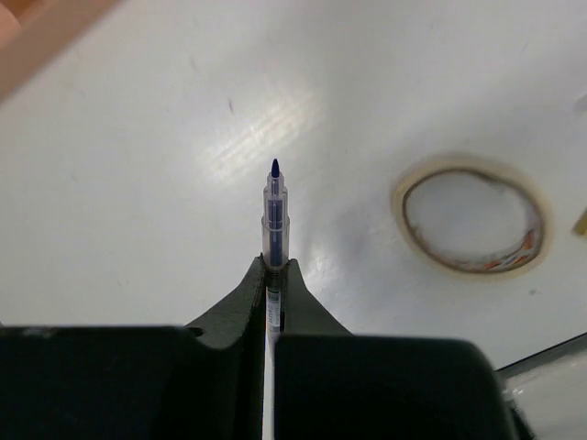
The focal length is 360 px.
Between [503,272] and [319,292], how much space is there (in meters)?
0.13

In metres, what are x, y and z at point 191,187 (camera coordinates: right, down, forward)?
(-0.077, -0.027, 0.274)

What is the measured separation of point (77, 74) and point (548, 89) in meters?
0.33

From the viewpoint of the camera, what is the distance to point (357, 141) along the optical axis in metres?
0.25

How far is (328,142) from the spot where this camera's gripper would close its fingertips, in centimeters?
13.0

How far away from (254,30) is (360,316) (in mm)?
221

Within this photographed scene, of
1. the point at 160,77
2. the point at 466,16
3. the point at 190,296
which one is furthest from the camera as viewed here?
the point at 190,296

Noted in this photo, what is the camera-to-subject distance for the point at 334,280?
0.898ft

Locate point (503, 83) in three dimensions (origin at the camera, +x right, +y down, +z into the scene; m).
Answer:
(0.135, -0.089, 0.228)

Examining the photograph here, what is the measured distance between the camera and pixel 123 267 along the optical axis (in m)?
0.30

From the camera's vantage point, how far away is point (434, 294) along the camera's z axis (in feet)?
0.87

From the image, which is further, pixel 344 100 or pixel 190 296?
pixel 190 296

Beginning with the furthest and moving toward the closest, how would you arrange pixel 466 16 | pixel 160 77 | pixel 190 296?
pixel 190 296
pixel 160 77
pixel 466 16

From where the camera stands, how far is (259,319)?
87 mm

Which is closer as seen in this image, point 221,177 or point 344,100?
point 344,100

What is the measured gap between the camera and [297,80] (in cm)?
24.6

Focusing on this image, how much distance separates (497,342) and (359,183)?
15.8 cm

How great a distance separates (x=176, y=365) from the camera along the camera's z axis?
36 millimetres

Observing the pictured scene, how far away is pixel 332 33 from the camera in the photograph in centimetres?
23.6

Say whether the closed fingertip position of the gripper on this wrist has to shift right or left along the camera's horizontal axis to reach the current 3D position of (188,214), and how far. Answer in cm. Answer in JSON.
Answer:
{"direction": "left", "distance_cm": 7.5}

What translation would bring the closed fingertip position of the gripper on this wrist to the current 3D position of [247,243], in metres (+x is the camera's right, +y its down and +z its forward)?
(-0.029, -0.001, 0.128)

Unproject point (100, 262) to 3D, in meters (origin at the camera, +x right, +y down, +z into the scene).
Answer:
(-0.162, 0.034, 0.301)

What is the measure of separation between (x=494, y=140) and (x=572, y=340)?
0.16 m

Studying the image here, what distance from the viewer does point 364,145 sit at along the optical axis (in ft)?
0.82

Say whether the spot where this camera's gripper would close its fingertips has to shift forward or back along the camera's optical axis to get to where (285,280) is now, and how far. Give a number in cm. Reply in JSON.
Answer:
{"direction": "back", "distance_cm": 3.2}

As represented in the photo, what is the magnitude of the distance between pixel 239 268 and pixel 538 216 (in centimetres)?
21.5

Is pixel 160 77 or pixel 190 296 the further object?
pixel 190 296
